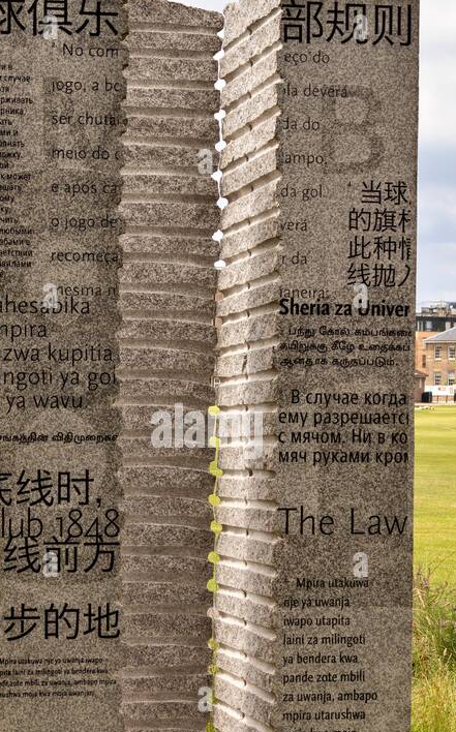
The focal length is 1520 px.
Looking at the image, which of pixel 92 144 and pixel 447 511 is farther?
pixel 447 511

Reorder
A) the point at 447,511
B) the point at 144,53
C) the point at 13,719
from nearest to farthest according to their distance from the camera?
the point at 13,719 < the point at 144,53 < the point at 447,511

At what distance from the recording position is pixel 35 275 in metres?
5.92

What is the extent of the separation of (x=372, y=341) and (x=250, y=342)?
54cm

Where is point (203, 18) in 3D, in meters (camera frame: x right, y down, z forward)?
(-0.11, -1.56, 6.97)

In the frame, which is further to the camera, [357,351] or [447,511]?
[447,511]

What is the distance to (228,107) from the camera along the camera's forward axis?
22.7 feet

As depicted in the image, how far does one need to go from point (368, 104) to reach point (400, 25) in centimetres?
36

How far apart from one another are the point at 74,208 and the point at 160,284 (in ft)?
3.32

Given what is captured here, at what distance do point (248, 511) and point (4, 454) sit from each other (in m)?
1.15

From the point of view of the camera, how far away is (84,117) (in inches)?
238

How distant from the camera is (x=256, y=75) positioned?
21.3 ft

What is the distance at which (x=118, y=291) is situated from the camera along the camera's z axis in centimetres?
598

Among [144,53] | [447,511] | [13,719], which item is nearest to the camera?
[13,719]

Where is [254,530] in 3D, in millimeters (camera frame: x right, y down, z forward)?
(114, 694, 6394)

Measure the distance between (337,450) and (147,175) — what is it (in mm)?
1631

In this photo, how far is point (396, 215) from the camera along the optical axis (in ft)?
20.6

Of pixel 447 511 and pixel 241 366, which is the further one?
pixel 447 511

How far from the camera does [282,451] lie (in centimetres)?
612

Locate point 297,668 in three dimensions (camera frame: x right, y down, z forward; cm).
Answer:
(28, 123, 612)

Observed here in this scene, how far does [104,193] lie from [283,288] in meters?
0.80

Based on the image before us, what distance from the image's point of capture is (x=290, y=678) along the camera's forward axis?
6.11 m

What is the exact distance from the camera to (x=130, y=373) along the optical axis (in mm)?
6867
